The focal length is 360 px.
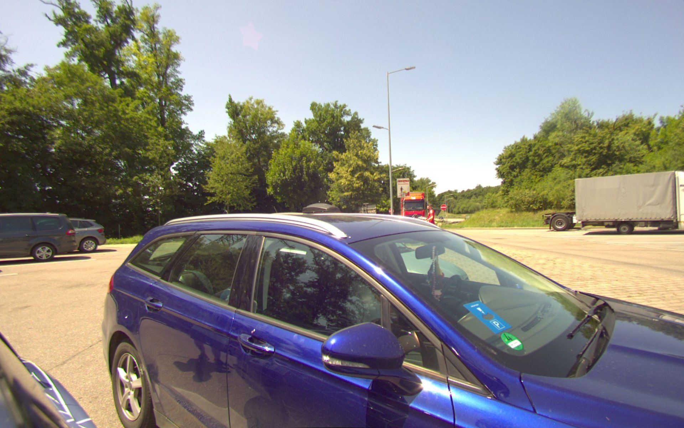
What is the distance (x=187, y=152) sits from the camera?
133ft

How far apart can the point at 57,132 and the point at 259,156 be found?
29.9 metres

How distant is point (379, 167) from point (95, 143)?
20.3 m

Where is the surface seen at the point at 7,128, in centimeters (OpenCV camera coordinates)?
(-1975, -489, 2130)

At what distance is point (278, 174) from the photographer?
3469 cm

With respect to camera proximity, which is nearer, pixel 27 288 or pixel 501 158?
pixel 27 288

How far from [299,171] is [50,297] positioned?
28679 mm

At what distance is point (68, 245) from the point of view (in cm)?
1317

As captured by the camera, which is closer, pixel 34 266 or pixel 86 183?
pixel 34 266

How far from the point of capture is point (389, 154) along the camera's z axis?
2729 centimetres

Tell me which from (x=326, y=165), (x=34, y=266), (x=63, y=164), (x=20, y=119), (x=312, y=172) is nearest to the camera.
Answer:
(x=34, y=266)

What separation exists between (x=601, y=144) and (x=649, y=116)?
10.8 metres

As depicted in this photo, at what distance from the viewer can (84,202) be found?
2658 cm

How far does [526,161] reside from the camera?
45.8 metres

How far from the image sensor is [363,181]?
24284 millimetres

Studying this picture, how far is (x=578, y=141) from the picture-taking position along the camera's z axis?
1515 inches

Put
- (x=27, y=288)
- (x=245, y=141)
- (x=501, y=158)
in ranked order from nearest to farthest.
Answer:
1. (x=27, y=288)
2. (x=245, y=141)
3. (x=501, y=158)

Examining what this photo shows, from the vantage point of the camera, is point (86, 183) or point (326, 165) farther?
point (326, 165)

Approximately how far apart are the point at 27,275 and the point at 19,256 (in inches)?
136

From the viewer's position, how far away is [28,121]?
25.7m

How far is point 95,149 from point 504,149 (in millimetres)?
49458

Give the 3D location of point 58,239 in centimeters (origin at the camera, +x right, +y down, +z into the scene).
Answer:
(-1011, 93, 1294)

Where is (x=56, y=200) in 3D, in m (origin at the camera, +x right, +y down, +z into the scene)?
(-19.57, -0.80, 24.85)
